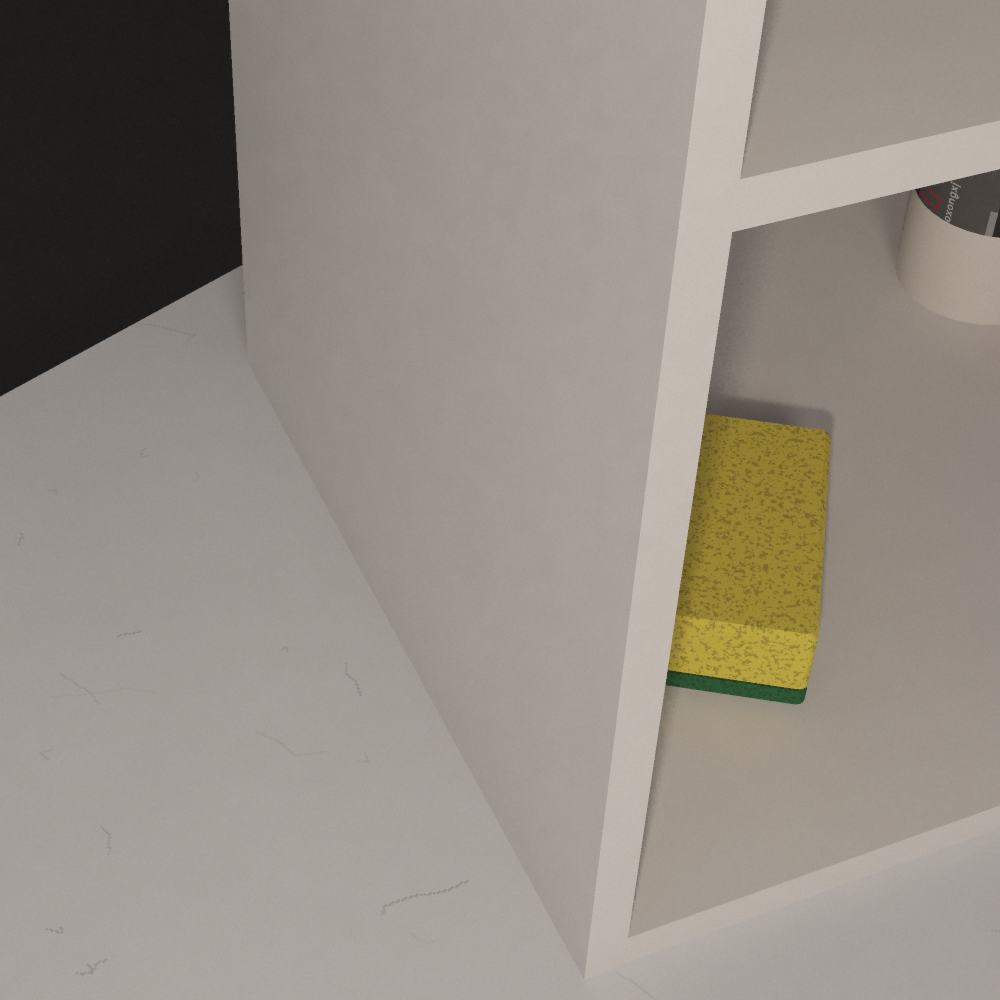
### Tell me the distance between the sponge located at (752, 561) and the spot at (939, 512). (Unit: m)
0.098

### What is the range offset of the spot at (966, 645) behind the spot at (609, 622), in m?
0.170

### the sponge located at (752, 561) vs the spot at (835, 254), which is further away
spot at (835, 254)

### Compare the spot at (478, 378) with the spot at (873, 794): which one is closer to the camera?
spot at (478, 378)

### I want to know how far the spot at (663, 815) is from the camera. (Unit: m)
0.593

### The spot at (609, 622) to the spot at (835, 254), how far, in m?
0.360

